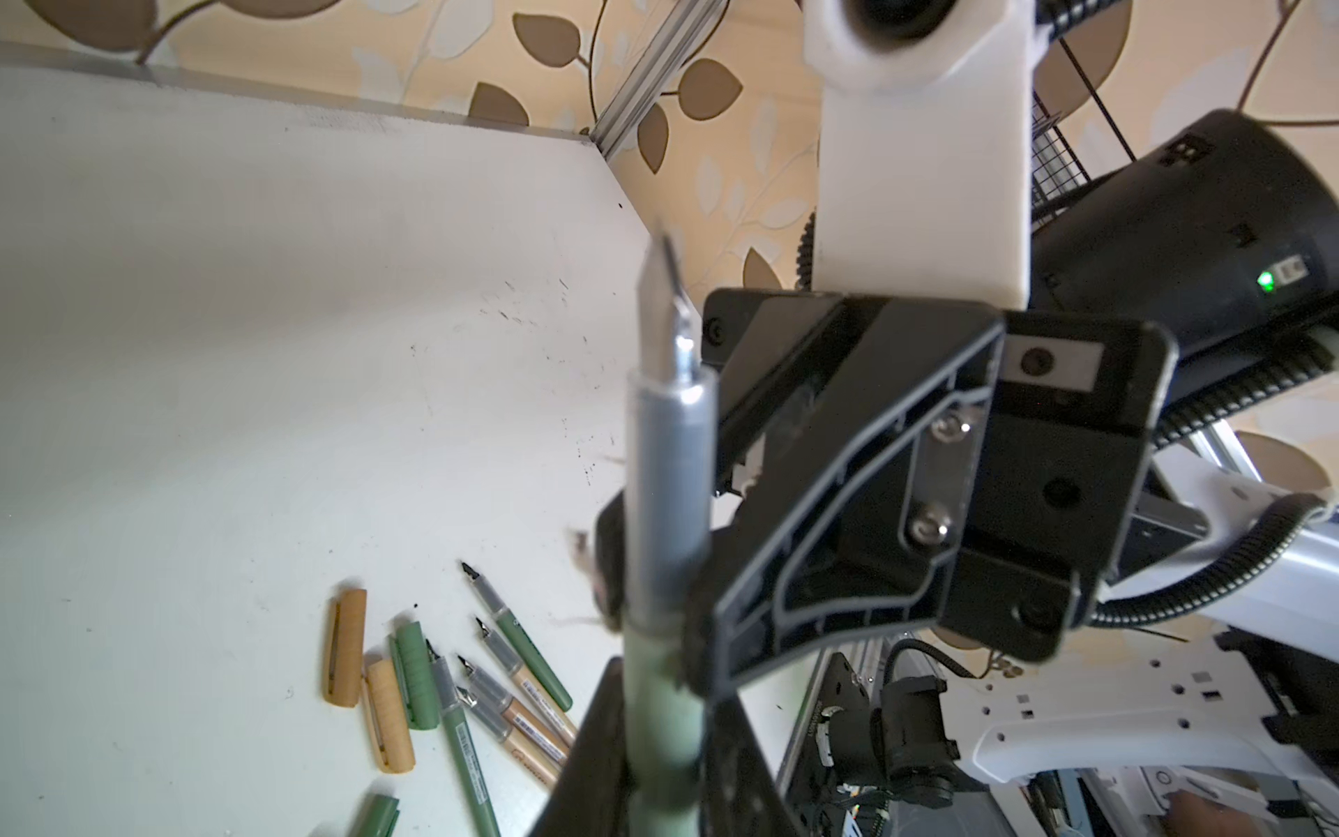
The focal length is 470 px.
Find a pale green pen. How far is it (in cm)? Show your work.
Position in the image: (499, 612)
Edge pixels: (464, 562), (568, 710)
Size in the image = √((568 − 464)² + (710 − 562)²) = 181 px
Real size ≈ 12.2 cm
Distance = focal length × real size ÷ size in the image = 470 × 12.2 ÷ 181 = 31.7 cm
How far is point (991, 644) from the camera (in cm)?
10.2
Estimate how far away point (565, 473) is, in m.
0.421
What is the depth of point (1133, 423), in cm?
9.2
